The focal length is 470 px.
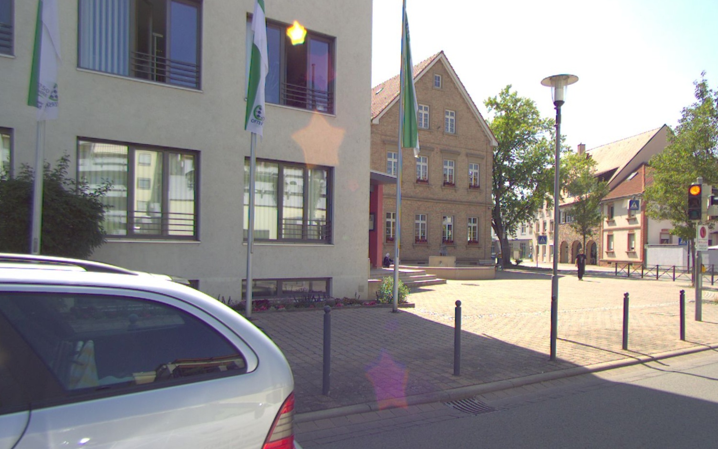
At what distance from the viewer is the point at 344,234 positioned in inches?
494

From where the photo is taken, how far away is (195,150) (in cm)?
1075

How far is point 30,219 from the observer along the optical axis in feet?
24.0

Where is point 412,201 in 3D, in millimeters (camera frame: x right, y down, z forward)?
(3885, -1602, 34192)

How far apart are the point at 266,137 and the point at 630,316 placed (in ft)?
30.8

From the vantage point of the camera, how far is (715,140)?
14449 millimetres

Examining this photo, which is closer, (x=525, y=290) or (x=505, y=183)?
(x=525, y=290)

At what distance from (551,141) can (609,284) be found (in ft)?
46.2

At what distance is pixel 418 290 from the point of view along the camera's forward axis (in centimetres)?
1487

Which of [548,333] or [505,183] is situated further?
[505,183]

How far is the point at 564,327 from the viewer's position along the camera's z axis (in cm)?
888

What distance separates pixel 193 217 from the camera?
10819 millimetres

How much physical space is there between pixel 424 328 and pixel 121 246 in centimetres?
639

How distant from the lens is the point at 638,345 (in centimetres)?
745

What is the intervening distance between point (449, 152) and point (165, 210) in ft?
91.5

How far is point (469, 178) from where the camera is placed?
37053 millimetres

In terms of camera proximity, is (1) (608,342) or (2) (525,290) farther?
(2) (525,290)

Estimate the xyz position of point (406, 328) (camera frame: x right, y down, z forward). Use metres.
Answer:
(0.85, 1.80, 8.34)

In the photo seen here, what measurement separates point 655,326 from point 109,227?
1145 centimetres

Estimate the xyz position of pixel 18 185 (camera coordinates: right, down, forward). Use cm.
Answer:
(-524, -57, 746)

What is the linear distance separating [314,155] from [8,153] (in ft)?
20.5

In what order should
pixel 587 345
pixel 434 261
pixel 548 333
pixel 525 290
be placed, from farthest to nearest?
pixel 434 261, pixel 525 290, pixel 548 333, pixel 587 345

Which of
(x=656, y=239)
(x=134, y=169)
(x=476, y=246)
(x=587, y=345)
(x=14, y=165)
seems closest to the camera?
(x=587, y=345)
